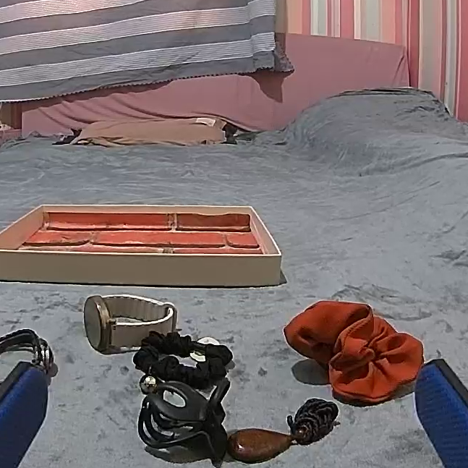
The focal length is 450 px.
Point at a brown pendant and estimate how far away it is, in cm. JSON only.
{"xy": [258, 443], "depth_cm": 24.2}
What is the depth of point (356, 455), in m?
0.232
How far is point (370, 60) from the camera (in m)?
2.106
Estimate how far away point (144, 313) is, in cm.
38.9
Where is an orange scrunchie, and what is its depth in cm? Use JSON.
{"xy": [355, 352], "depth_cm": 28.4}
